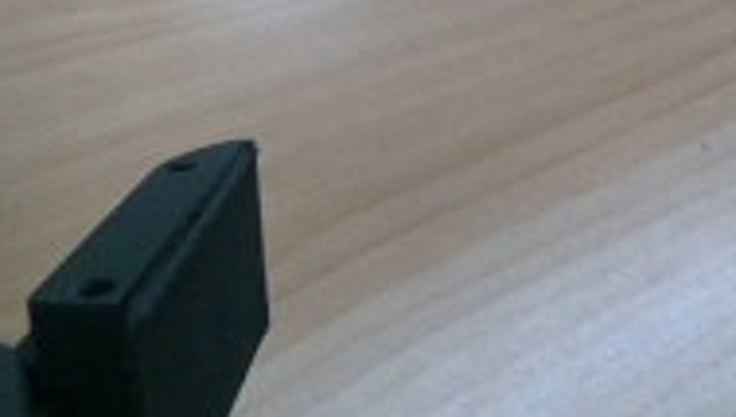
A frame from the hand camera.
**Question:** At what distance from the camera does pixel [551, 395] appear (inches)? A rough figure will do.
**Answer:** It's about 7 inches away.

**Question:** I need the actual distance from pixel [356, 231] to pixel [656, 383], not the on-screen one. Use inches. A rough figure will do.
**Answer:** Straight line: 3 inches.

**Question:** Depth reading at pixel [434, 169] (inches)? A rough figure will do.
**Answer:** I'd say 8 inches.

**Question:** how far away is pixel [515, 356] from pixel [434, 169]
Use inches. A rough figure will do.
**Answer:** Just about 2 inches.

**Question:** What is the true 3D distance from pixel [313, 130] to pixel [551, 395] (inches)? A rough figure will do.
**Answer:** ~4 inches

